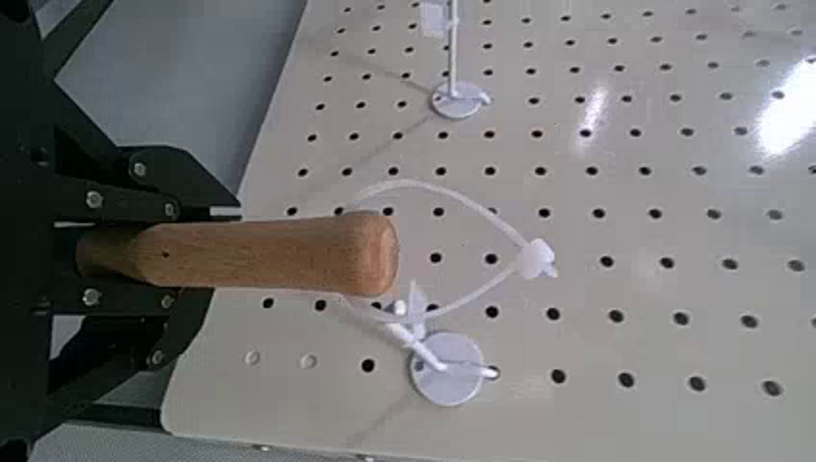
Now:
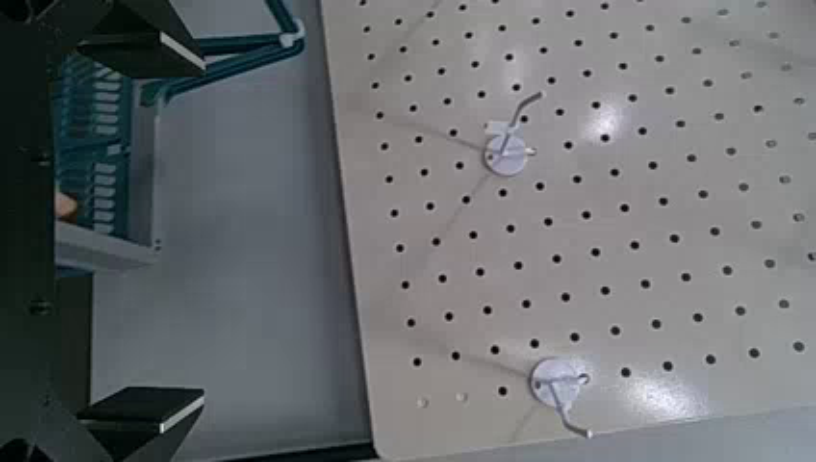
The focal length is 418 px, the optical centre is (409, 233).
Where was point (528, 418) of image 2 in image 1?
[392, 414]
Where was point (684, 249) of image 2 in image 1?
[667, 227]
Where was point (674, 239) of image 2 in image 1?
[654, 215]
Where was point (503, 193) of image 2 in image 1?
[443, 135]
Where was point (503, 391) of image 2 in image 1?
[368, 366]
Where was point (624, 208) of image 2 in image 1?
[591, 171]
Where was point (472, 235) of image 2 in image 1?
[391, 171]
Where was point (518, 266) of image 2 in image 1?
[438, 213]
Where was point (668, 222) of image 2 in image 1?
[649, 194]
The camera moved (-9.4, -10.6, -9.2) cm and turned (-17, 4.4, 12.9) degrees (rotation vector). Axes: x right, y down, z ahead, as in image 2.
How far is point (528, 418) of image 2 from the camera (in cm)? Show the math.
Match in image 1: (392, 414)
Lens distortion: small
Corrected for the turn = (392, 414) rotated by (17, -4.4, -12.9) degrees = (387, 284)
Parallax in x = 387 - 528 = -141 px
Pixels from centre = 387 - 409 = -22 px
Depth = (focal length × move right - pixels from centre × move ahead) / parallax = (418 × (-9.4) - (-22) × (-9.2)) / (-141) = (-3929.2 - 202.4) / (-141) = -4131.6 / (-141) = 29.3 cm
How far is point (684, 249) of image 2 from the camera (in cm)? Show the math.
Match in image 1: (667, 227)
Lens distortion: small
Corrected for the turn = (667, 227) rotated by (17, -4.4, -12.9) degrees = (619, 46)
Parallax in y = 46 - 249 = -203 px
Pixels from centre = 46 - 233 = -187 px
Depth = (focal length × move down - pixels from centre × move ahead) / parallax = (418 × (-10.6) - (-187) × (-9.2)) / (-203) = (-4430.8 - 1720.4) / (-203) = -6151.2 / (-203) = 30.3 cm
